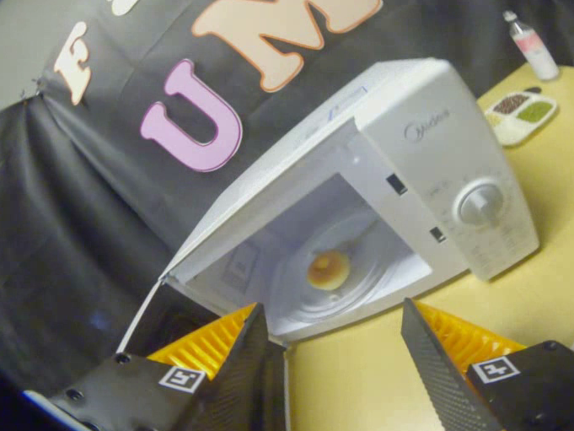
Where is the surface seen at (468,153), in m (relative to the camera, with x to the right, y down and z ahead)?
(0.120, -0.046, 0.147)

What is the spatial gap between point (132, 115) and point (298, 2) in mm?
533

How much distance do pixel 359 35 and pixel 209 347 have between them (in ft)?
2.08

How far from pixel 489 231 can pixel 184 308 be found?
372mm

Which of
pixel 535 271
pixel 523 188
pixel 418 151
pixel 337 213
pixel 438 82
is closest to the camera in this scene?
pixel 438 82

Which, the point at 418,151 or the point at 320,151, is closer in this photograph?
the point at 418,151

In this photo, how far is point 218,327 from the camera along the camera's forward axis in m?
0.12

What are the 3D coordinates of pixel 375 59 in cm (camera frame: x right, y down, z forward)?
(18.2, -38.4, 47.7)

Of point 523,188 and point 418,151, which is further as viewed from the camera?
point 523,188

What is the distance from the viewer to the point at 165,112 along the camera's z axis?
0.61 metres

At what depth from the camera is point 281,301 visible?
423 millimetres

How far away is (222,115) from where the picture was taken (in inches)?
23.50

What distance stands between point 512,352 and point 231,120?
66.3 centimetres

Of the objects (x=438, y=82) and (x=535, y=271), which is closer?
(x=438, y=82)

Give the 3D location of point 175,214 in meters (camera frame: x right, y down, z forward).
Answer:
(-0.337, 0.003, 0.773)

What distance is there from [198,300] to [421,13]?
749 mm

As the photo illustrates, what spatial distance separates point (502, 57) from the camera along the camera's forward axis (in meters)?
0.38

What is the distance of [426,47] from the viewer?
1.405 ft

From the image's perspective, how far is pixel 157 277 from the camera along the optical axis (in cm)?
85.0

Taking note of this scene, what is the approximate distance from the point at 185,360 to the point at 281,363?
34.6 centimetres

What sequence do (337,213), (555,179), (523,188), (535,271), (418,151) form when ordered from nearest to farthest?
(418,151) < (535,271) < (555,179) < (523,188) < (337,213)

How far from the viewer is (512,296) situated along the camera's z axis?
199 mm

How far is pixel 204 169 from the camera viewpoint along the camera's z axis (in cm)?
68.1
